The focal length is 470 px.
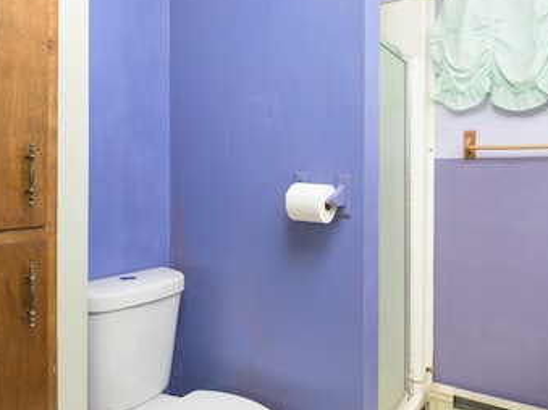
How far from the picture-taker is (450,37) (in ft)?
6.74

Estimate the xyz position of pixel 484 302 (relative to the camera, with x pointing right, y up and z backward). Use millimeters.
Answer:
(940, -432, -2080)

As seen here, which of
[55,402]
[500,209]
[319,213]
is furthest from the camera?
[500,209]

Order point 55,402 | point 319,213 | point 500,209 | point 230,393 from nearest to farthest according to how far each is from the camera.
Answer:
1. point 55,402
2. point 319,213
3. point 230,393
4. point 500,209

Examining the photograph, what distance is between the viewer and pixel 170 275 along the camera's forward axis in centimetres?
164

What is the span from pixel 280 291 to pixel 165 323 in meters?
0.39

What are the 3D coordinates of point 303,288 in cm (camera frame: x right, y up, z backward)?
(10, -27, -153)

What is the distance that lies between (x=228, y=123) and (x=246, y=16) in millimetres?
369

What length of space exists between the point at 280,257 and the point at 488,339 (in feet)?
3.75

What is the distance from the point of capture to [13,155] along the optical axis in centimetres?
96

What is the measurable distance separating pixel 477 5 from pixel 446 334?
1.50 m

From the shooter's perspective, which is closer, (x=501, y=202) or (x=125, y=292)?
(x=125, y=292)

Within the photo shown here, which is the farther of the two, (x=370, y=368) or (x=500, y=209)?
(x=500, y=209)

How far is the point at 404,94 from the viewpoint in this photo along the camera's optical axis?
2051 mm

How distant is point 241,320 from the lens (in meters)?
1.66

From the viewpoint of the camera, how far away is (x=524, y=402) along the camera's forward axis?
6.62ft

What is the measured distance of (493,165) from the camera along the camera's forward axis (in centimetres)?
203

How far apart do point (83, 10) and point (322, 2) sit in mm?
713

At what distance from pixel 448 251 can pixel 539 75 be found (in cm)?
85

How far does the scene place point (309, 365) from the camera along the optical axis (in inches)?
60.4

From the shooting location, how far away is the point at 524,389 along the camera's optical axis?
2.02 metres

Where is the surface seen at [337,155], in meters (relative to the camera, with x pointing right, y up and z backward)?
(0.20, 0.16, -1.43)

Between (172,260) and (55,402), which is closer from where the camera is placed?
(55,402)
